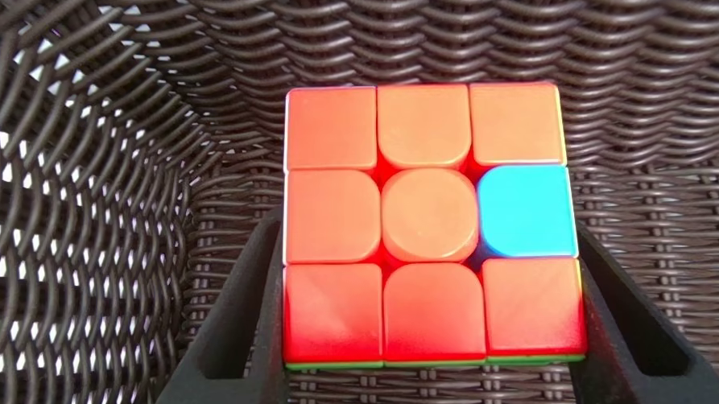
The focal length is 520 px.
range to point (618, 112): 17.0 cm
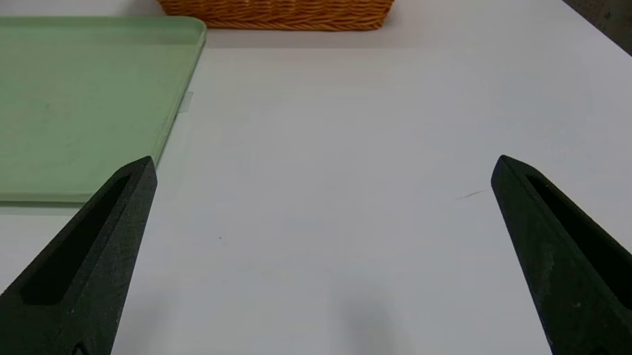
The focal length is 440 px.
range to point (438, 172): 29.0 cm
